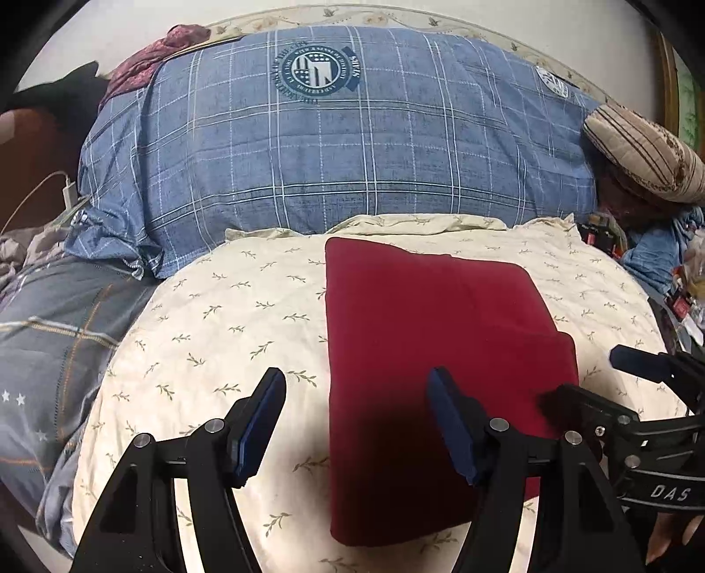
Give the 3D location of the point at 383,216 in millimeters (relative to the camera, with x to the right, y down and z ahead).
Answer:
(48, -143, 450)

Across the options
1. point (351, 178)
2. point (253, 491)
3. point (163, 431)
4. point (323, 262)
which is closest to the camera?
point (253, 491)

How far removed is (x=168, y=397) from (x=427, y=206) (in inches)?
18.64

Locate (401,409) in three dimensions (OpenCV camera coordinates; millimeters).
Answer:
(26, 61, 142)

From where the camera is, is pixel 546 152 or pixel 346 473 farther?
pixel 546 152

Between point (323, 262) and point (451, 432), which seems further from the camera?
point (323, 262)

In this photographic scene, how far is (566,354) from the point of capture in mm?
142

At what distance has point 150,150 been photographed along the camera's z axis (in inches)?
13.91

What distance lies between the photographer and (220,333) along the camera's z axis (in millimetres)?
269

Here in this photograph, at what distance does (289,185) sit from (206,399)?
349 mm

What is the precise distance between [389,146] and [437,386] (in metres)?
0.43

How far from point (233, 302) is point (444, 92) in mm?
510

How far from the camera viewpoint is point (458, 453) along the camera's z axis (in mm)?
77

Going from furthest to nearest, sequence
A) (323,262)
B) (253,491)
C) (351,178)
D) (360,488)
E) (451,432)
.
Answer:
(351,178), (323,262), (253,491), (360,488), (451,432)

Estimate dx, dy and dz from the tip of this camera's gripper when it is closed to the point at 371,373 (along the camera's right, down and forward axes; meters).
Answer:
(0.010, 0.010, 0.031)

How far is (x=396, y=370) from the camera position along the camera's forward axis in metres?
0.16

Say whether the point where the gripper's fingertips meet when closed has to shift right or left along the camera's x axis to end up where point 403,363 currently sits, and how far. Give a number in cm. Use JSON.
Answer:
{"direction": "right", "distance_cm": 3.0}

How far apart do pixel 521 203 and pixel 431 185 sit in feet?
0.68

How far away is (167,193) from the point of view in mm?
383

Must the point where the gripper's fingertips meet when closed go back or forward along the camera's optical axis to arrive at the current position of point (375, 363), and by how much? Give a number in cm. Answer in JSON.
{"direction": "forward", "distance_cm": 3.5}

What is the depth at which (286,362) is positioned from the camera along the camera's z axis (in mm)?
236

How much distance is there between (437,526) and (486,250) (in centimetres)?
39.2

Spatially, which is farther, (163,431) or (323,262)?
(323,262)

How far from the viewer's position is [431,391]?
109 millimetres

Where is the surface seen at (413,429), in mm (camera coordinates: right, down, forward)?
(31, 71, 134)

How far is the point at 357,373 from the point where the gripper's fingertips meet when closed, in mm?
35

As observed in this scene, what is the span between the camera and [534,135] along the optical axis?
424 millimetres
